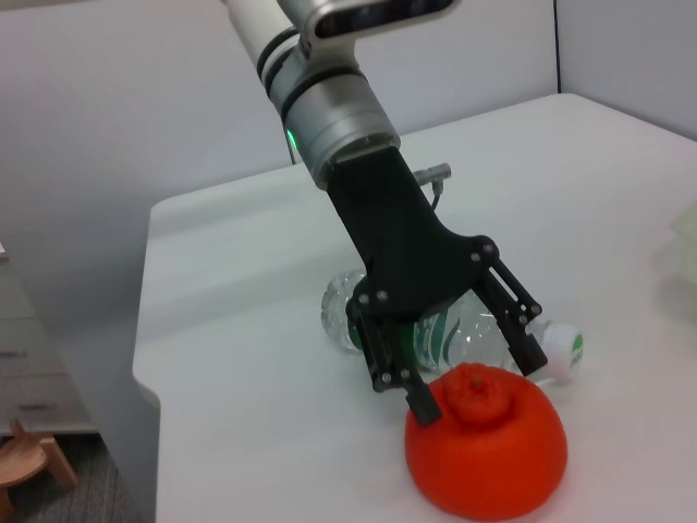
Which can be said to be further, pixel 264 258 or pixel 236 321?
pixel 264 258

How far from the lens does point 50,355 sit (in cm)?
145.6

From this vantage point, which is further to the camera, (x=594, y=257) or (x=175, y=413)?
(x=594, y=257)

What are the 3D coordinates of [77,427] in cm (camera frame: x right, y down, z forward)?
(-65.3, 38.7, 156.6)

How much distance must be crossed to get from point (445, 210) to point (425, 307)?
0.354 m

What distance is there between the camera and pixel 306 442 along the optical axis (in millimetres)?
421

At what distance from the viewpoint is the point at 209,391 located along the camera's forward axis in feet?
1.600

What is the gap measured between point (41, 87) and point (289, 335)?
0.491 meters

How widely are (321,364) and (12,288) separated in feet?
3.629

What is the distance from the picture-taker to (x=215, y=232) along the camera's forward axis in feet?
2.461

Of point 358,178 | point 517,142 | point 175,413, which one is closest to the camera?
point 358,178

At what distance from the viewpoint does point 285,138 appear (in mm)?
897

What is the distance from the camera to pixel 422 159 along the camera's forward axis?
32.61 inches

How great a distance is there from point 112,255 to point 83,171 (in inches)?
4.76

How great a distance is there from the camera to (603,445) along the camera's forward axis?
0.372 m

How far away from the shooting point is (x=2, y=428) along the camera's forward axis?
5.039ft

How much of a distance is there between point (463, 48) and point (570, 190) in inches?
13.07

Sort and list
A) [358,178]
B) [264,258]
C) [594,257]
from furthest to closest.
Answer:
[264,258], [594,257], [358,178]

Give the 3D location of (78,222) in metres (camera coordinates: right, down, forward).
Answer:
(-0.363, -0.053, 0.873)

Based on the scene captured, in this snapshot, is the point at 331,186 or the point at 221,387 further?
the point at 221,387

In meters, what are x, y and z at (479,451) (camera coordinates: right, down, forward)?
(0.060, 0.092, 0.323)

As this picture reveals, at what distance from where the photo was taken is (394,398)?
0.441 meters

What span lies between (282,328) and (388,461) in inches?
7.22
